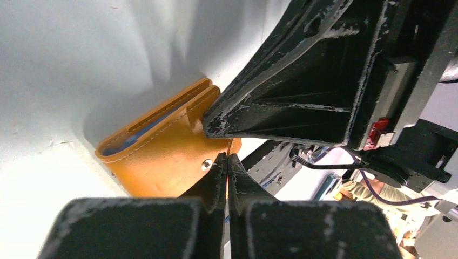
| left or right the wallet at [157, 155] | left |
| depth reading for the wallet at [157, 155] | 126mm |
